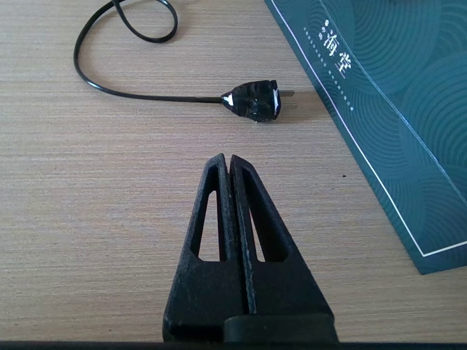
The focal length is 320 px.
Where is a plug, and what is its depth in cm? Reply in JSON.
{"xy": [253, 100], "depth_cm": 23.0}
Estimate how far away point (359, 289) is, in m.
0.202
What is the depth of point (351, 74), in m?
0.218
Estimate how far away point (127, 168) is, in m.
0.223
